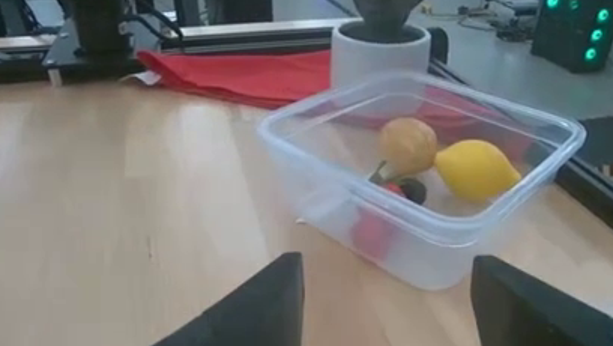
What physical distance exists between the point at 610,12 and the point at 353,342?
329.8 cm

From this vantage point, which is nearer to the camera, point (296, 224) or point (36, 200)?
point (296, 224)

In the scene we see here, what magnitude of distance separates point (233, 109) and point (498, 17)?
3620 mm

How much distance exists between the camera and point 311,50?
0.657 metres

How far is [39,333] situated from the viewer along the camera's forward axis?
26.7cm

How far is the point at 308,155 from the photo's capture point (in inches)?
11.52

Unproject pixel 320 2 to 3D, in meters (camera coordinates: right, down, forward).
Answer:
(0.120, -1.320, 3.861)

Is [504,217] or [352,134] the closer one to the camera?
[504,217]

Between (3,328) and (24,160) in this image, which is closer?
(3,328)

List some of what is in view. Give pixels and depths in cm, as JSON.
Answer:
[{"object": "yellow lemon", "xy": [477, 169], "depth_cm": 34.8}]

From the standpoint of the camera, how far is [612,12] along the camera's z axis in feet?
9.268

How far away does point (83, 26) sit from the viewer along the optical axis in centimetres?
57.2

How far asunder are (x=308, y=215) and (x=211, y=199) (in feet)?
0.268

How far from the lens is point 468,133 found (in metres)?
0.390

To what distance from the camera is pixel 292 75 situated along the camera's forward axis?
57.9 cm

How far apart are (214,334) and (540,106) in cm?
281.3

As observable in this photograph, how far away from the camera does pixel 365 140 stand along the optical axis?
1.340ft

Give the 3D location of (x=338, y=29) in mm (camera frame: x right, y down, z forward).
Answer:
(34, -144, 499)
